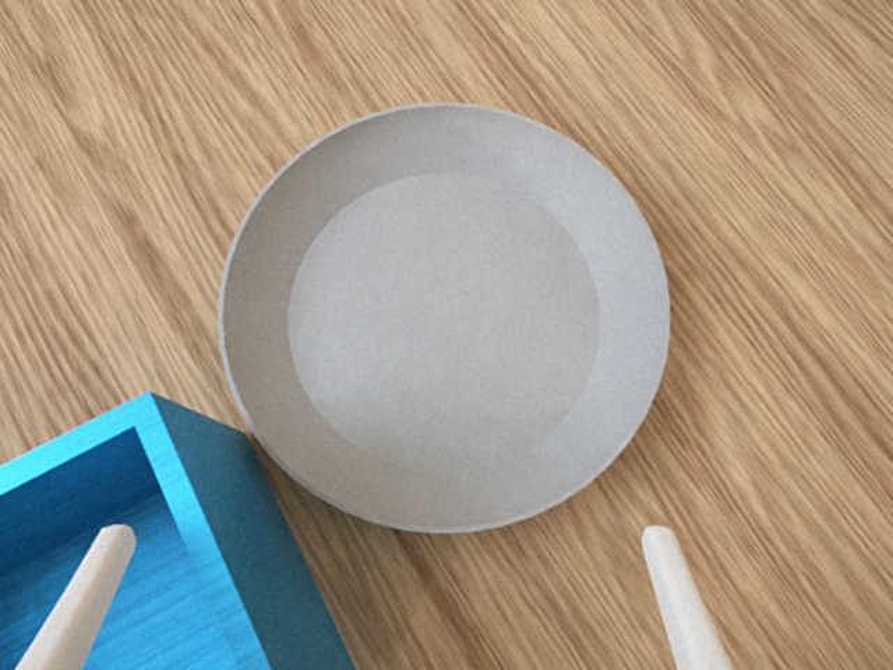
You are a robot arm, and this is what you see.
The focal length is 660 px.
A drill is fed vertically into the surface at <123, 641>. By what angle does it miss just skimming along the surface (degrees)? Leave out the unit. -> 90
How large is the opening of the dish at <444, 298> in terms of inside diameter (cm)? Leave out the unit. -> 14.2
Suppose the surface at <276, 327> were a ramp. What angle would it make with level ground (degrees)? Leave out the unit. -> 37
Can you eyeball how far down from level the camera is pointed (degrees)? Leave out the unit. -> 74
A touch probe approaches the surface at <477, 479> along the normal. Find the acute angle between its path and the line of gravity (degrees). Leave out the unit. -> 37
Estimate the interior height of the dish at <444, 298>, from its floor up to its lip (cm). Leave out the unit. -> 1.7
